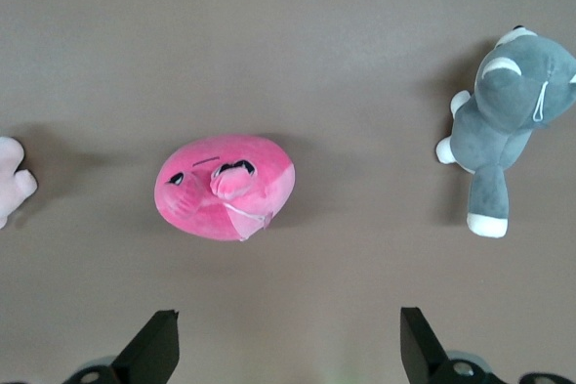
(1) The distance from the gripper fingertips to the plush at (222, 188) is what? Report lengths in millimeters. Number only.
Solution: 262
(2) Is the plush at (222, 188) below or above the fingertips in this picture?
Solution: above
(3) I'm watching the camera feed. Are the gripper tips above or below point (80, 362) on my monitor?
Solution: above
